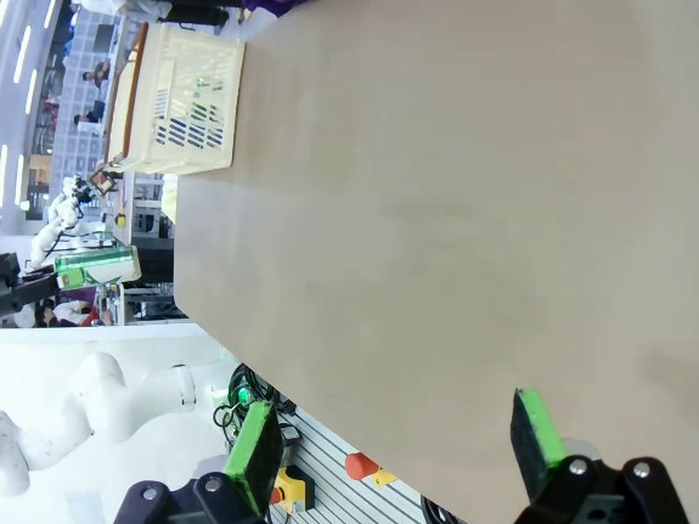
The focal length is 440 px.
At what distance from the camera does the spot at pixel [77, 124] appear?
That's 3780 mm.
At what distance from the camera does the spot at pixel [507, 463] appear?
That's 296 mm.
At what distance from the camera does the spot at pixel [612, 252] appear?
That's 238 mm.
